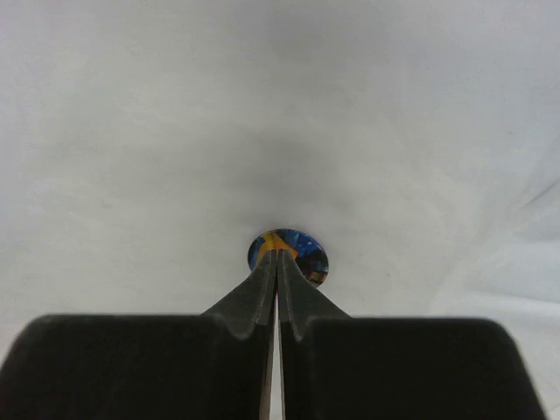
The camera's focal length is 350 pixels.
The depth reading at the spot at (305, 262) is 18.2 cm.
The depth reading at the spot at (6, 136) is 17.3 cm.
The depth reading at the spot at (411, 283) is 19.1 cm.
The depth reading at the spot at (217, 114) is 15.8 cm.
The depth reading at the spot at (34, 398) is 2.9 cm.
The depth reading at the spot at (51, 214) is 19.3 cm.
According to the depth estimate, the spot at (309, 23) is 13.7 cm from the camera.
